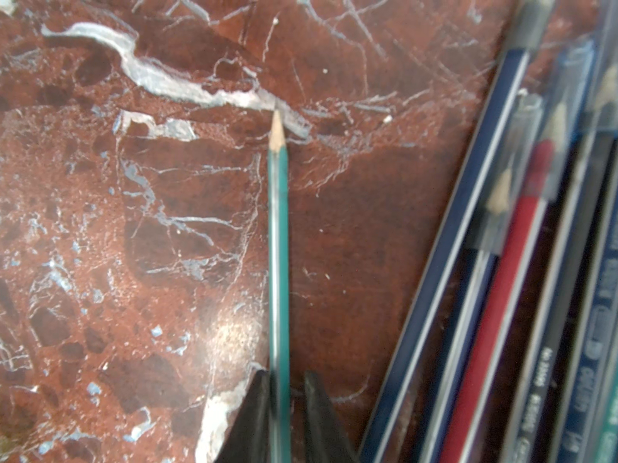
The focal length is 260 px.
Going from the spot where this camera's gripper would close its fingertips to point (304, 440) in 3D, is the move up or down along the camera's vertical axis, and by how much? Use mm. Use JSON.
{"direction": "down", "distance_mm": 21}

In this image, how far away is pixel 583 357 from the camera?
0.086m

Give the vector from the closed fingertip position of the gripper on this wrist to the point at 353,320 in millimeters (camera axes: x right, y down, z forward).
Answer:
(24, -21, 2)

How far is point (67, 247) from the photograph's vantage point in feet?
0.334

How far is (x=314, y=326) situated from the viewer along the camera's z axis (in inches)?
3.81

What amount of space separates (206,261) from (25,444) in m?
0.114

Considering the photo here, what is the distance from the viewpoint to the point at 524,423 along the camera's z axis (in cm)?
8.7

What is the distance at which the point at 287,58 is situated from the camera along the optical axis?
0.098 metres

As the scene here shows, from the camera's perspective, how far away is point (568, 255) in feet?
0.285

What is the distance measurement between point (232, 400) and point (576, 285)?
0.123 metres

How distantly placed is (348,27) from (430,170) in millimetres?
57

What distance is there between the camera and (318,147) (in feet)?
0.320

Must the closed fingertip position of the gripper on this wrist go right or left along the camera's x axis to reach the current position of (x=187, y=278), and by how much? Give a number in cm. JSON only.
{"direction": "left", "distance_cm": 4.0}

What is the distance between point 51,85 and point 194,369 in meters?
0.129

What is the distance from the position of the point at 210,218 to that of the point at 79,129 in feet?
0.226

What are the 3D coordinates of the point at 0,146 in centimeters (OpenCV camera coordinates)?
(-13.9, -3.6, 10.4)

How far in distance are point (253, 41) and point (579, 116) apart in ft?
0.362

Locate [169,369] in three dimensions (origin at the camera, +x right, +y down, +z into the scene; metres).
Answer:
(-0.056, 0.052, 0.099)

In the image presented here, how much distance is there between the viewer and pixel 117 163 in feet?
0.332

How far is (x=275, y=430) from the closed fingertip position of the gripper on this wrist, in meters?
0.017

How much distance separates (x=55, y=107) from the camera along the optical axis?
0.103 m

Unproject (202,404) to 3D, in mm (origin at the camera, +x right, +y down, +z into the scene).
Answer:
(-42, 64, 98)
